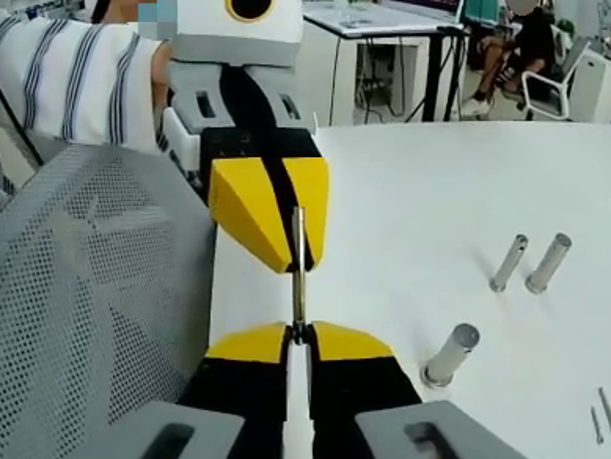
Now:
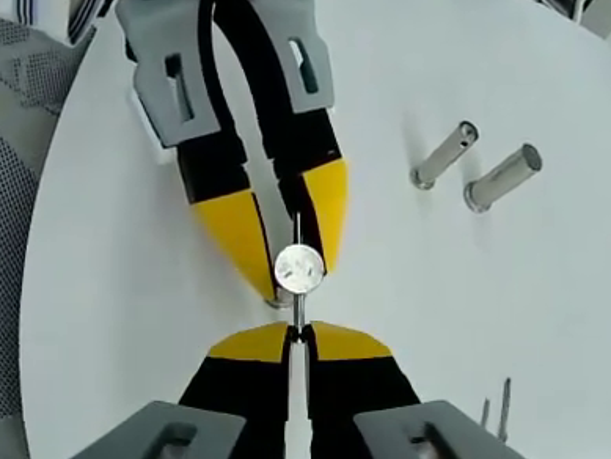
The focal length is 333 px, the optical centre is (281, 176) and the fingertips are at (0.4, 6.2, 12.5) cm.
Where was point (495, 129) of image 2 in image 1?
[536, 229]
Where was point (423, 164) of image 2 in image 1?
[496, 274]
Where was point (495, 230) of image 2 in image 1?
[556, 304]
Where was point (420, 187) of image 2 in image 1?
[497, 291]
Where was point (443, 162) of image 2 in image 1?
[509, 268]
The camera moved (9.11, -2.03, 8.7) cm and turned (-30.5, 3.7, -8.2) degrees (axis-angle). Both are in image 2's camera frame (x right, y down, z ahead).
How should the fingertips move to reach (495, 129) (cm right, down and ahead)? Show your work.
Same point in image 1: (536, 229)
Lens distortion: too large to triangulate
Depth ≈ 24.5 cm
Right of the camera ≈ 18.6 cm
Down from the camera ≈ -4.1 cm
From the fingertips = (right, down, depth) - fingertips = (18.6, -4.1, 24.5) - (0.4, 6.2, 12.5) = (18.2, -10.3, 12.0) cm
Between the fingers? no
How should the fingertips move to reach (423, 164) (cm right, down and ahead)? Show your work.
Same point in image 1: (496, 274)
Lens distortion: too large to triangulate
Depth ≈ 20.3 cm
Right of the camera ≈ 9.2 cm
Down from the camera ≈ -0.8 cm
From the fingertips = (right, down, depth) - fingertips = (9.2, -0.8, 20.3) - (0.4, 6.2, 12.5) = (8.8, -7.0, 7.8) cm
Between the fingers? no
